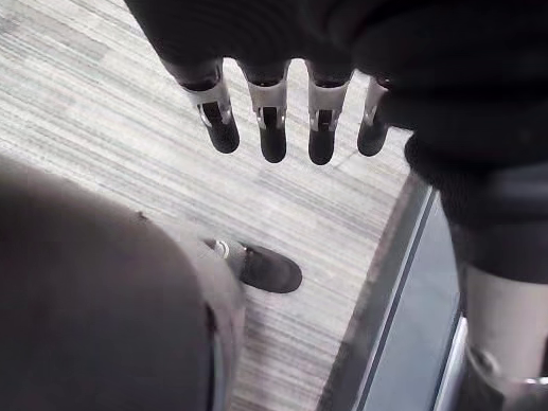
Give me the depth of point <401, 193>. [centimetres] 59.0
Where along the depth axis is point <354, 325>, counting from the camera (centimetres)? 52.8
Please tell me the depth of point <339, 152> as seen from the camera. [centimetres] 59.4
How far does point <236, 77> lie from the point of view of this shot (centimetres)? 60.0
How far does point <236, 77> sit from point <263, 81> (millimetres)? 510
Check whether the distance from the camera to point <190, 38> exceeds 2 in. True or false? True
